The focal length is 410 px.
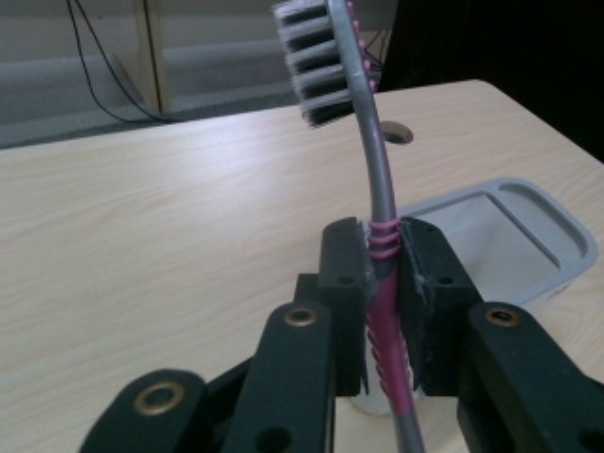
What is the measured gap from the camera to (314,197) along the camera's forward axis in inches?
15.48

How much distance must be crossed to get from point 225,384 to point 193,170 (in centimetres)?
35.1

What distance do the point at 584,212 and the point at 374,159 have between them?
45.2 cm

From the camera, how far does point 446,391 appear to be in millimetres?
80

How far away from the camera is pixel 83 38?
1272 mm

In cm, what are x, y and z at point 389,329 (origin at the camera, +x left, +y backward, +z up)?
(-2.1, -9.6, -2.5)

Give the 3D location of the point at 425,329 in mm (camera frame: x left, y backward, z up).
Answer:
(-24, -77, -20)

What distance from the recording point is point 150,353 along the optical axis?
0.274 meters

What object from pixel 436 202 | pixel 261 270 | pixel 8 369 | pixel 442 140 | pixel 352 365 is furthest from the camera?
pixel 442 140

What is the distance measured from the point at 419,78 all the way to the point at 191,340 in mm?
1480

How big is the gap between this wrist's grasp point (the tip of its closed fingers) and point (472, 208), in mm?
177

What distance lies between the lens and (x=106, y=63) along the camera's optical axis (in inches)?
50.56

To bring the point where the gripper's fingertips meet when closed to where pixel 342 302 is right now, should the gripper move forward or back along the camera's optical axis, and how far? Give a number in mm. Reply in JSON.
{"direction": "back", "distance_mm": 35}

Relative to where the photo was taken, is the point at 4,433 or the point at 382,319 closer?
the point at 382,319

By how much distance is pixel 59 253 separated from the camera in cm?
31.8

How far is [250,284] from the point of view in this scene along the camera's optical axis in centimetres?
31.8

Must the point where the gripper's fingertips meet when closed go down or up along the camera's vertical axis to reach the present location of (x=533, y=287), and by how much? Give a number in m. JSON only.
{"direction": "down", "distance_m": 0.024}

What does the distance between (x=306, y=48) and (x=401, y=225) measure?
4.7 centimetres

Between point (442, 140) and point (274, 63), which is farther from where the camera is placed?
point (274, 63)

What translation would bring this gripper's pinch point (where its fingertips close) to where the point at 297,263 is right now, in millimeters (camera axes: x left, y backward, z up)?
(23, -224, -22)

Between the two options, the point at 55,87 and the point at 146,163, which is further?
the point at 55,87

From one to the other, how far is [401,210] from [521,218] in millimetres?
76

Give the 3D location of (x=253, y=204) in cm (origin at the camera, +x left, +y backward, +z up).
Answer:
(4.2, -37.7, 2.0)

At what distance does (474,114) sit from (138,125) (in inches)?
51.25

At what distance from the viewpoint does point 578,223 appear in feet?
0.784

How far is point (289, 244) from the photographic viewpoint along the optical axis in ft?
1.145

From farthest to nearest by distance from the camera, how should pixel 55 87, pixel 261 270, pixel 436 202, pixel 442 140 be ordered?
1. pixel 55 87
2. pixel 442 140
3. pixel 261 270
4. pixel 436 202
